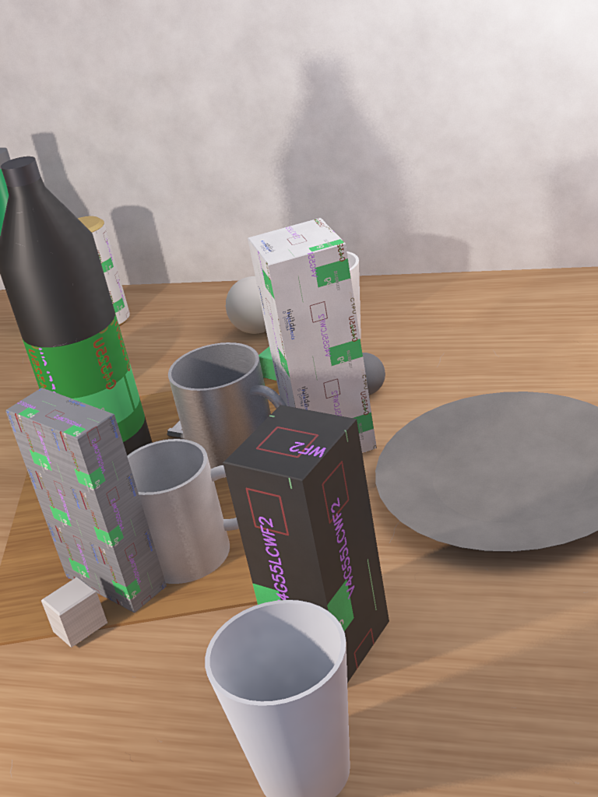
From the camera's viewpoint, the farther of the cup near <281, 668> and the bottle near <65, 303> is the bottle.
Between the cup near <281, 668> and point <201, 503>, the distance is 19.3 centimetres.
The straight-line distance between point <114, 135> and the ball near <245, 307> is 29.7 centimetres.
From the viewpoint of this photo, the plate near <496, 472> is 93.6 centimetres away.
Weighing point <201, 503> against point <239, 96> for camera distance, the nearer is point <201, 503>.
